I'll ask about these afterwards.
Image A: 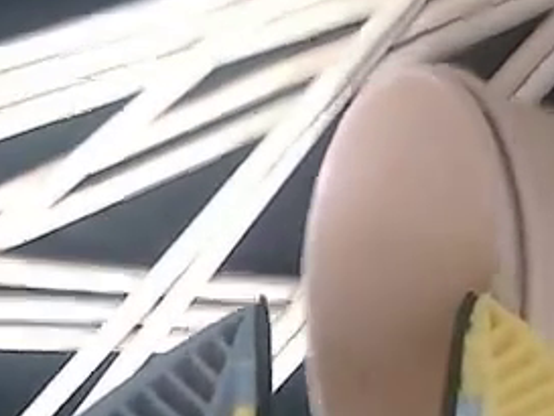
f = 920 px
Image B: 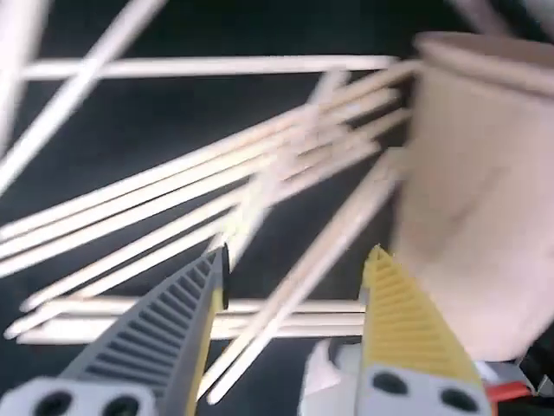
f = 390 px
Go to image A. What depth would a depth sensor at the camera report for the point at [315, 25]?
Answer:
~202 mm
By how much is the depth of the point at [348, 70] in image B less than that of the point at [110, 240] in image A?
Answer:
73 mm
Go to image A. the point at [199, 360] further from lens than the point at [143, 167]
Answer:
no
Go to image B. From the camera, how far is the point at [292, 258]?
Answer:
~180 mm
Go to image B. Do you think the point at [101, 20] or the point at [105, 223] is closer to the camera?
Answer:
the point at [101, 20]
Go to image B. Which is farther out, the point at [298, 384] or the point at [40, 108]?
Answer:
the point at [298, 384]
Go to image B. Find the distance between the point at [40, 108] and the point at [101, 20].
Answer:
~46 mm
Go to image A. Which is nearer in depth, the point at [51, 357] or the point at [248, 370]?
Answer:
the point at [248, 370]
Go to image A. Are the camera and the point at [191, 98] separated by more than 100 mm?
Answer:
yes
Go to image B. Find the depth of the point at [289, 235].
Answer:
~178 mm
